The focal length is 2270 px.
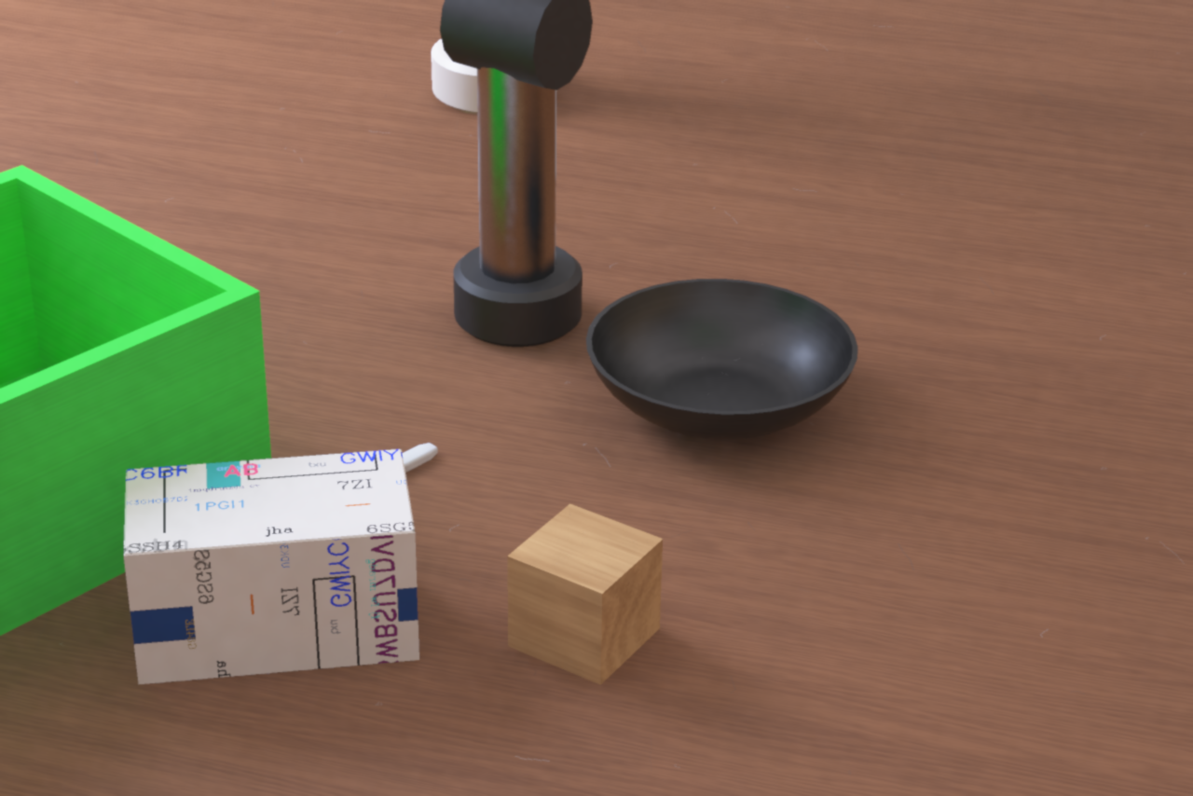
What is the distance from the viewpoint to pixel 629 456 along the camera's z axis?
3.956 ft

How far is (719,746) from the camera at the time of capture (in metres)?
1.004

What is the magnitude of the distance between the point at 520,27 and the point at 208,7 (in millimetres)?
605

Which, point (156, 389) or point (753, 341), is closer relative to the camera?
point (156, 389)

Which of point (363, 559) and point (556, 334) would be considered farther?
point (556, 334)

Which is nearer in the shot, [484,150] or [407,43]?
[484,150]

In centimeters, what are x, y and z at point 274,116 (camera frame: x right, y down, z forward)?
(-22.2, -19.4, 157.0)

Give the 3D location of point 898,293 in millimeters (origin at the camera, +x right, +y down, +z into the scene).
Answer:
(181, -63, 1364)

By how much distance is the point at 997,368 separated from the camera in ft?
4.230

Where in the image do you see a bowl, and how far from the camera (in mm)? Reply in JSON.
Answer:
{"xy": [721, 356], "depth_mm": 1285}

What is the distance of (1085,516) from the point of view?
116.2cm

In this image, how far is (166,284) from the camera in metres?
1.144

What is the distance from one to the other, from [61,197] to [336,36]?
1.759 ft

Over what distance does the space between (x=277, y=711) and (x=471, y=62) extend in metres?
0.397

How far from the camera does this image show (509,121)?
1.243m

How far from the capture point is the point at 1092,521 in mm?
1159

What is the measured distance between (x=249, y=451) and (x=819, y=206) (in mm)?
475

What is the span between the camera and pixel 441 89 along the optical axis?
158.2cm
